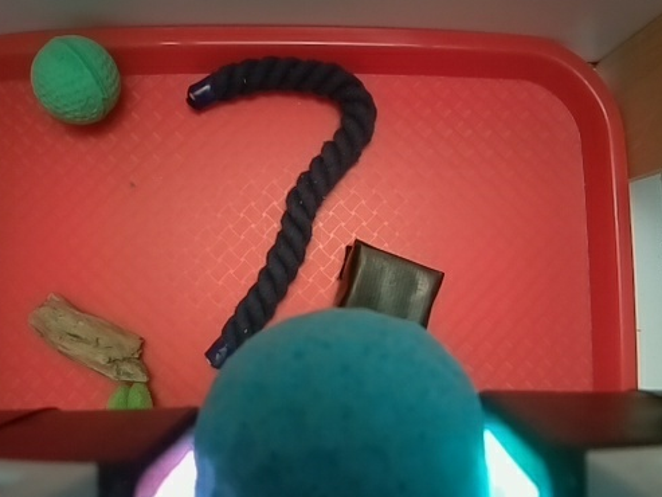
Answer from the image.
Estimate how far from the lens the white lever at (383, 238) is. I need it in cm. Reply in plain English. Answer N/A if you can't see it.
N/A

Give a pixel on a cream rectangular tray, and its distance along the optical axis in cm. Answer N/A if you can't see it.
N/A

